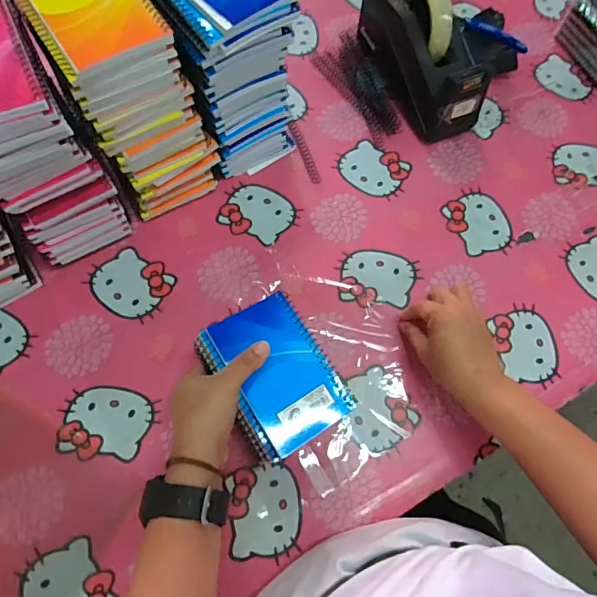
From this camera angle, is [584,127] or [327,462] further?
[584,127]

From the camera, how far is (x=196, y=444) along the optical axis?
350 millimetres

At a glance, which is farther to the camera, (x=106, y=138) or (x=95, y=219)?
(x=95, y=219)

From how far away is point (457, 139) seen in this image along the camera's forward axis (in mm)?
576

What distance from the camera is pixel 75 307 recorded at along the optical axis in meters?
0.48

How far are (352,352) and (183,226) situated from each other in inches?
9.57

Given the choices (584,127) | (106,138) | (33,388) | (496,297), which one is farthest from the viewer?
(584,127)

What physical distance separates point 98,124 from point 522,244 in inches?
18.45

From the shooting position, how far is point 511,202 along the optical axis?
1.792 ft

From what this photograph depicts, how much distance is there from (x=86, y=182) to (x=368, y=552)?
1.341ft

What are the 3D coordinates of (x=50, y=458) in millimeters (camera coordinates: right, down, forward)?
(-237, 153, 432)

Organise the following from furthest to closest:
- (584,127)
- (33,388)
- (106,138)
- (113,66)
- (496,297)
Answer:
1. (584,127)
2. (496,297)
3. (33,388)
4. (106,138)
5. (113,66)

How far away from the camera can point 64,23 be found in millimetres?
355

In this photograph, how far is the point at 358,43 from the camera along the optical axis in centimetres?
62.1

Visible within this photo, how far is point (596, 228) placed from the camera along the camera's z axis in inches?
21.06

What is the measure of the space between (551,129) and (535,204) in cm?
12.7

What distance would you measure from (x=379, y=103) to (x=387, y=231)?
0.609 ft

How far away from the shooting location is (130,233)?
1.681 feet

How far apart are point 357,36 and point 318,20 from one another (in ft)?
0.23

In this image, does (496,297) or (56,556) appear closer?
(56,556)

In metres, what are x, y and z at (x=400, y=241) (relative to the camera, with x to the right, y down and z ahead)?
(0.121, -0.068, 0.528)

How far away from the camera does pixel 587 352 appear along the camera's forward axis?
48.7 cm

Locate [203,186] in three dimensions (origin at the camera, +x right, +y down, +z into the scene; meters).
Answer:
(-0.111, -0.130, 0.524)
